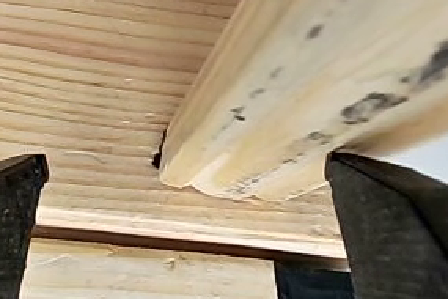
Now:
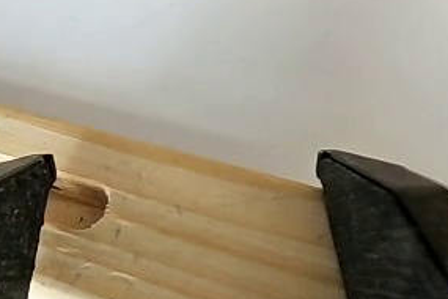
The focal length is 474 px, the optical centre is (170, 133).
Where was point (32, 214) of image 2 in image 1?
on the gripper
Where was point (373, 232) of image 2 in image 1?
on the gripper
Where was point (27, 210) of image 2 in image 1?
on the gripper
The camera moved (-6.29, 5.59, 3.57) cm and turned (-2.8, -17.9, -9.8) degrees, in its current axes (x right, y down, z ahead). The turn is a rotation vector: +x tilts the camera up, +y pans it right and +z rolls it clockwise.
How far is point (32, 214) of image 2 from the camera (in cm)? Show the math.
In image 1: it moves with the camera, so can't triangulate
Depth ~ 8.4 cm
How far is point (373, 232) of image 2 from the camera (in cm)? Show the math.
In image 1: it moves with the camera, so can't triangulate
Depth ~ 7.4 cm
